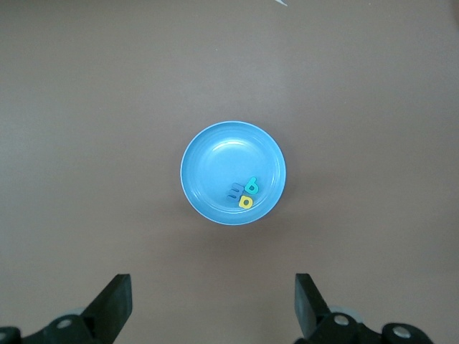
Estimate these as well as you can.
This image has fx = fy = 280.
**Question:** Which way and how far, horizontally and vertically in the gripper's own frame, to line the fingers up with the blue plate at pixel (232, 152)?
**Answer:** 0.4 inches right, then 2.9 inches up

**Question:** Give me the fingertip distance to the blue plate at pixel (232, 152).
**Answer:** 15.2 inches

